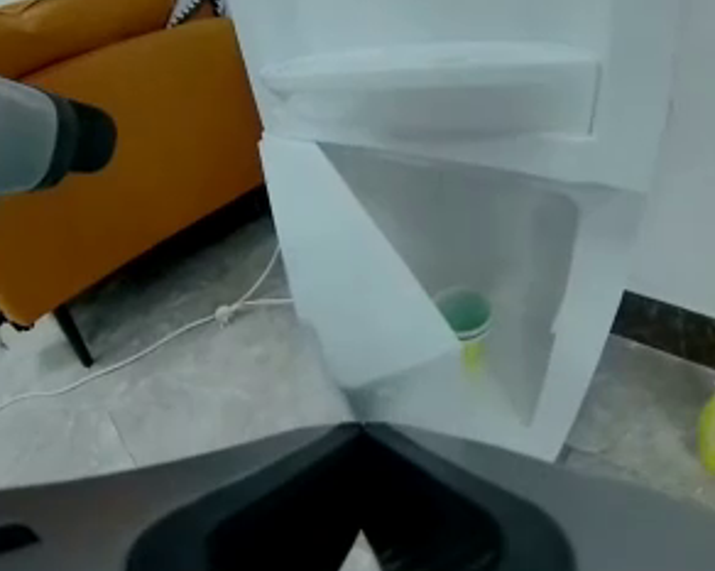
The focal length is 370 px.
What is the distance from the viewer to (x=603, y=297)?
0.22 meters

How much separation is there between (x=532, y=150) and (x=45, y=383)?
36.76 inches

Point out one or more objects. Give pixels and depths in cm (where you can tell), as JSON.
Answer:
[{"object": "green cup", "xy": [464, 324], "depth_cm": 40.8}, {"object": "door", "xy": [353, 263]}]

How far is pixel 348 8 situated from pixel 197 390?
0.59 meters

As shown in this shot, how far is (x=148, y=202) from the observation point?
0.67 metres

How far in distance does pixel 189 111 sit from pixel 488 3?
68.1 cm

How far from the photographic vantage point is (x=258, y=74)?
268 mm

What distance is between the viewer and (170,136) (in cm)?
64.8

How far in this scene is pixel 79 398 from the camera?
2.002ft

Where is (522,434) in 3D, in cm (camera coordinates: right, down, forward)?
(18.3, 17.0, 38.4)

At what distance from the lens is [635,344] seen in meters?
0.48

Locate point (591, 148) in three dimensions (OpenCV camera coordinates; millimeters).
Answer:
(103, -59, 140)

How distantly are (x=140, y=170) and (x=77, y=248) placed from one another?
0.19 metres

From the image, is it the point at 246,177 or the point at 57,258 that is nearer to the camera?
the point at 57,258

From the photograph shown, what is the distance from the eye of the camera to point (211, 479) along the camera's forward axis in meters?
0.07

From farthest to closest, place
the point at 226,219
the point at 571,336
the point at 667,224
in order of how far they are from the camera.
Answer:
the point at 226,219 > the point at 667,224 > the point at 571,336

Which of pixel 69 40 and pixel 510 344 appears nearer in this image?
pixel 510 344

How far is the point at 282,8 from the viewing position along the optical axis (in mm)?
232
